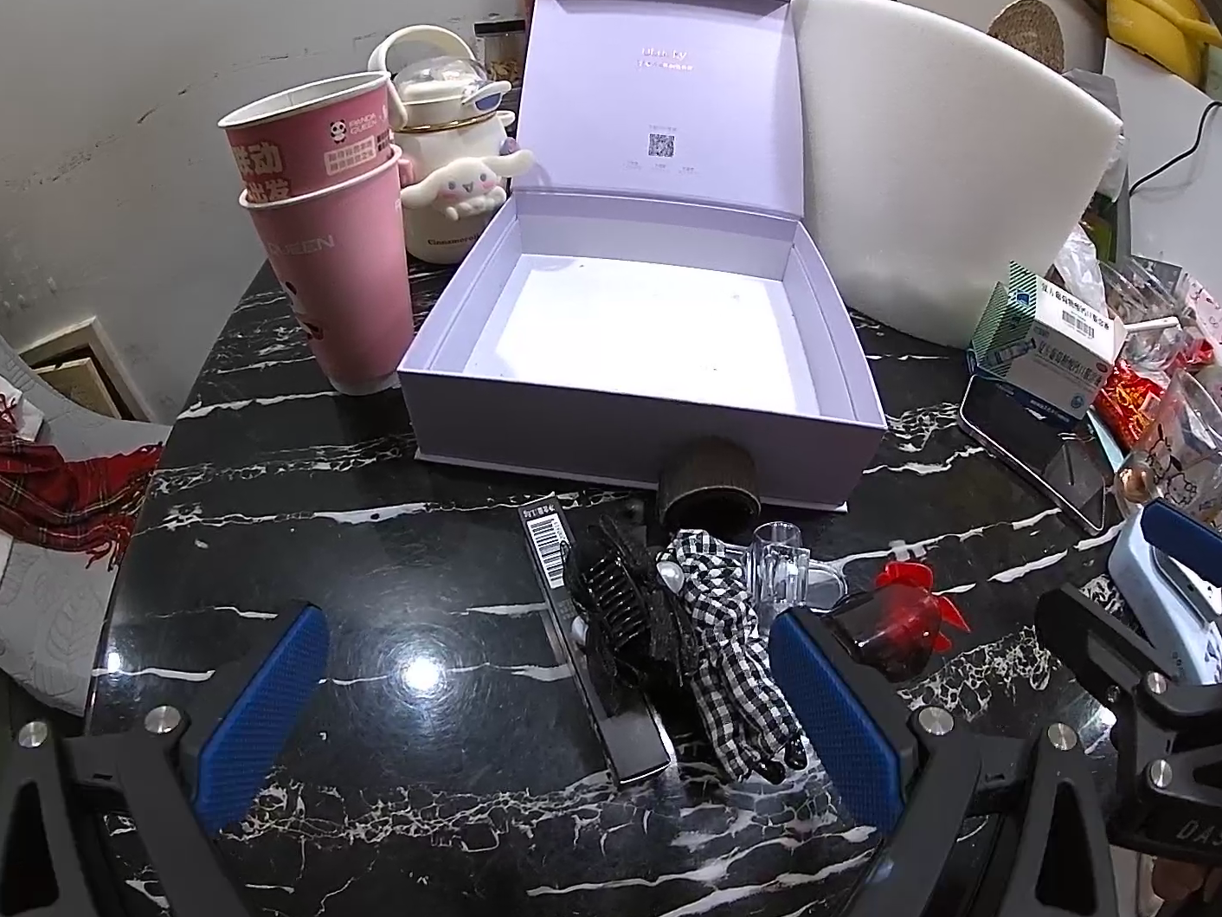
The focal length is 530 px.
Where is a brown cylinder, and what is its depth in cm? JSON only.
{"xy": [710, 486], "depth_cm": 20.5}
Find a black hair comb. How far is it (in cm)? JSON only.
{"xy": [624, 603], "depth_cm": 16.2}
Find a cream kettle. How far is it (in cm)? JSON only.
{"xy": [451, 152], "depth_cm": 32.7}
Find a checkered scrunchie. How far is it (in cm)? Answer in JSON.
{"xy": [728, 646], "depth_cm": 15.1}
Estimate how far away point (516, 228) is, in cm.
38.3
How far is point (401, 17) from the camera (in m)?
0.431
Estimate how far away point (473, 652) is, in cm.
20.2
